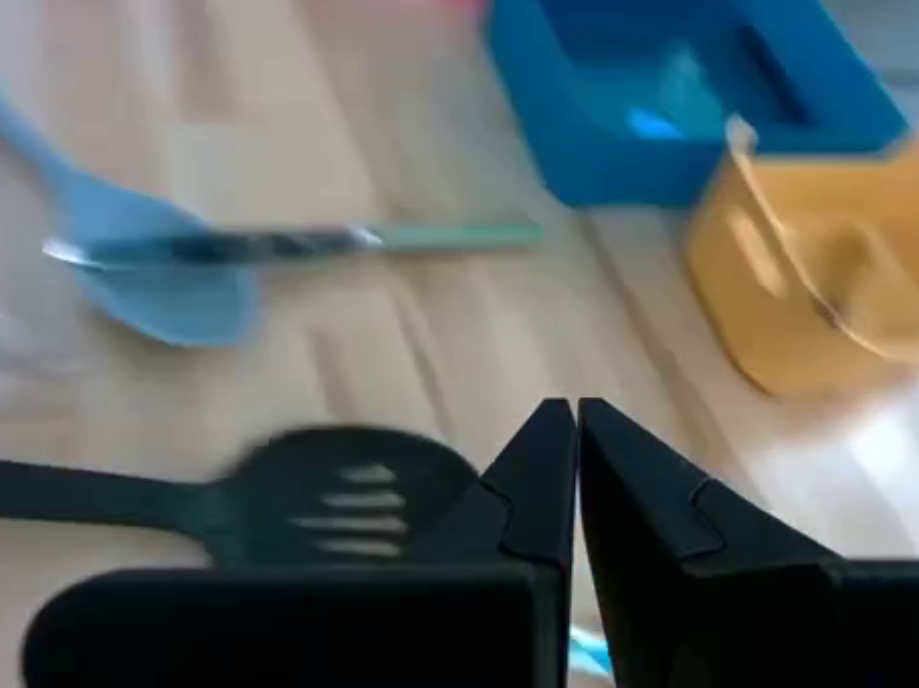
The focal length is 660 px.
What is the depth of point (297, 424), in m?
0.27
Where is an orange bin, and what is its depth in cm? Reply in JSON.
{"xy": [875, 265], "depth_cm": 44.8}
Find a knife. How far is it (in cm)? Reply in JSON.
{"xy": [215, 247], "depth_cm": 27.5}
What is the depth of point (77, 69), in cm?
32.1
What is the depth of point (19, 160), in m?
0.29
